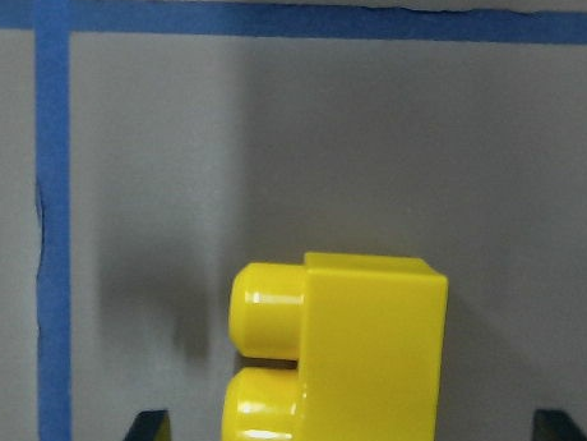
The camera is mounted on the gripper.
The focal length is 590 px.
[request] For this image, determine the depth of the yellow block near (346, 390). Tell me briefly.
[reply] Estimated at 16.0 cm.
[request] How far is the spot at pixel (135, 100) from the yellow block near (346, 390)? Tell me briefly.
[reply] Straight line: 10.5 cm.
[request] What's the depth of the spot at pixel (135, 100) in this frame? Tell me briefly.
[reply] Roughly 18.0 cm from the viewpoint.
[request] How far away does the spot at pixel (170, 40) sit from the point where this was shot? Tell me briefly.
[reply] Looks like 17.8 cm.
